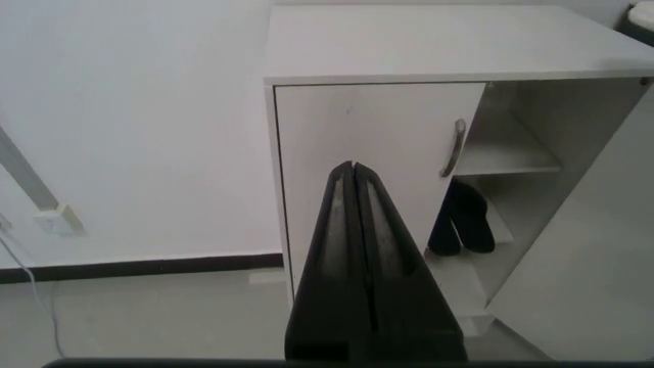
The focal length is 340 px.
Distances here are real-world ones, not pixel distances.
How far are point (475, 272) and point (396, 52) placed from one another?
714mm

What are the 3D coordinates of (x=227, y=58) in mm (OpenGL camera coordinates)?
(-176, 232, -603)

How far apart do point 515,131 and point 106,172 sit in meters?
0.88

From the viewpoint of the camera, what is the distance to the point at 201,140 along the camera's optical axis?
0.71m

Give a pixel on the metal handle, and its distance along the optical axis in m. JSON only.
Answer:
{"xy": [456, 150], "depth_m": 0.435}

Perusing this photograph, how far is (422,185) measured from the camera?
481mm

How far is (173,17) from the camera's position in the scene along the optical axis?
555 millimetres

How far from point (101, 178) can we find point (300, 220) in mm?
547

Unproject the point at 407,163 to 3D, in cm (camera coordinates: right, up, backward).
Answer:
(10.8, 3.4, -44.6)

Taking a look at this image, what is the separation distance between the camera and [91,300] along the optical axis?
965 millimetres

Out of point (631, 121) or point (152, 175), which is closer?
point (631, 121)

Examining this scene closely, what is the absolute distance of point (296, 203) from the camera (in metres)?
0.47

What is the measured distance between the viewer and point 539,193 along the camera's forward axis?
2.110 ft

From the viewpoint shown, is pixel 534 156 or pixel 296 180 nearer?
pixel 296 180

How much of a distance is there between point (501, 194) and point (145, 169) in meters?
0.81

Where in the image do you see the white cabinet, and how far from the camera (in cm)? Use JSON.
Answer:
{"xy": [378, 133], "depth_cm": 40.5}

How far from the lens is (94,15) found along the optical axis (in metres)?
0.54

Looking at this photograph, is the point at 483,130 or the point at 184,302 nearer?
the point at 483,130

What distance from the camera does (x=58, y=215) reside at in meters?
0.80
